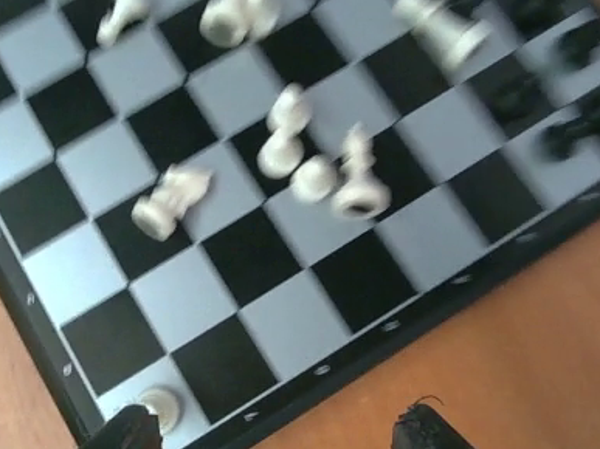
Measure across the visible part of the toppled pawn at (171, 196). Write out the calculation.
Actual size ≈ 1.4 cm
Endpoints: (159, 186), (187, 210)
Size in the image = √((187 - 159)² + (210 - 186)²) = 37 px
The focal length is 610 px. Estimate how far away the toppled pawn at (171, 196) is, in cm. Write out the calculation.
Distance from the camera = focal length · actual size / size in the image = 610 · 1.4 / 37 = 23.1 cm
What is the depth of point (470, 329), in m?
0.250
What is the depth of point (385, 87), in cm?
25.6
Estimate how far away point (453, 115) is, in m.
0.252
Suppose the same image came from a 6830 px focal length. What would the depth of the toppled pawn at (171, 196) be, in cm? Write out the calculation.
Distance from the camera = focal length · actual size / size in the image = 6830 · 1.4 / 37 = 258.4 cm
